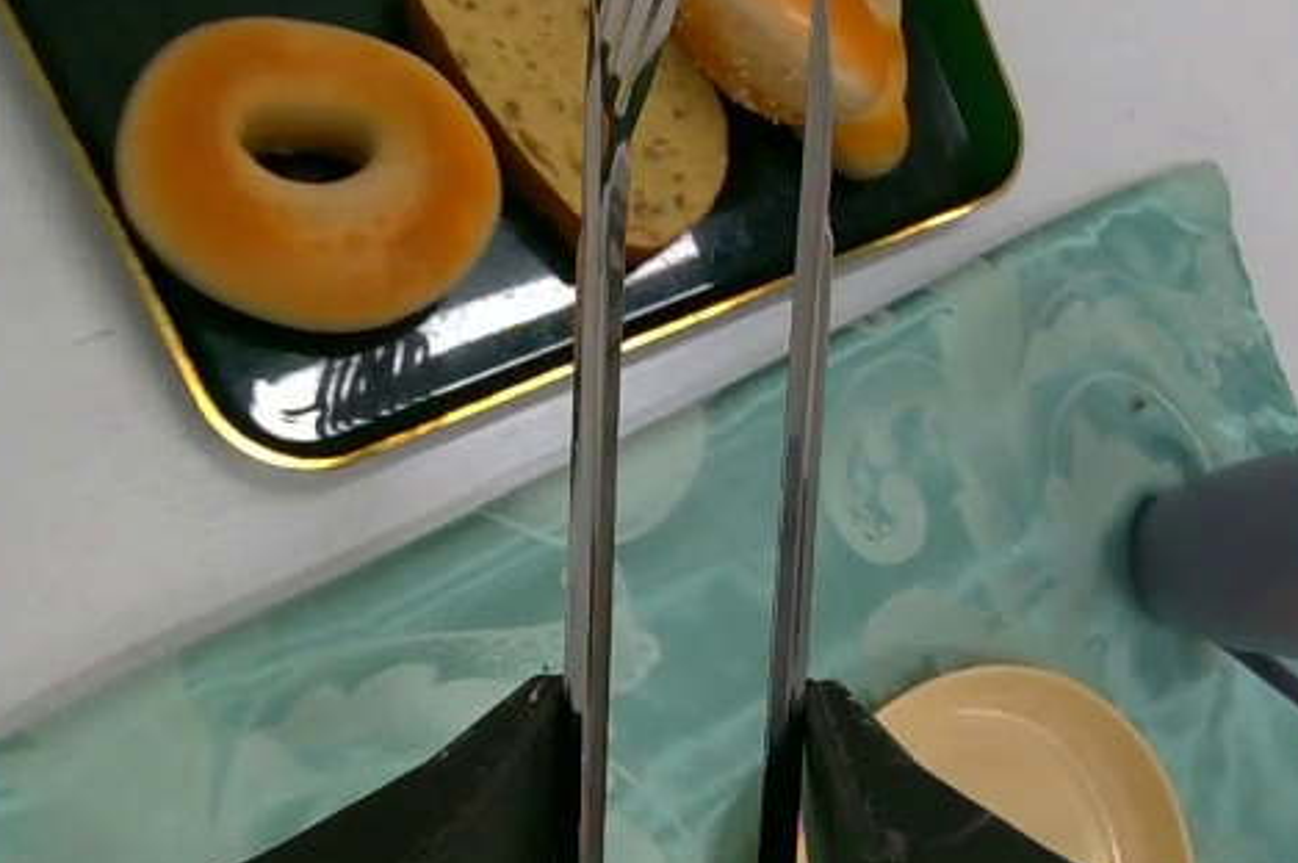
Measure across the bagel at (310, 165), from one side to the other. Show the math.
Physical size ≈ 8.1 cm
Opposite edges: (259, 317), (354, 34)
Size in the image = √((354 − 259)² + (317 − 34)²) = 299 px
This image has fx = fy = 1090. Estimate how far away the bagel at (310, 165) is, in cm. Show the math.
Distance = focal length × physical size ÷ size in the image = 1090 × 8.1 ÷ 299 = 29.5 cm
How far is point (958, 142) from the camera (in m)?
0.425
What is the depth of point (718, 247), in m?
0.375
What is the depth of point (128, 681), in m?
0.288
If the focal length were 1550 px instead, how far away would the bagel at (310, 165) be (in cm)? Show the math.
Distance = focal length × physical size ÷ size in the image = 1550 × 8.1 ÷ 299 = 42.0 cm
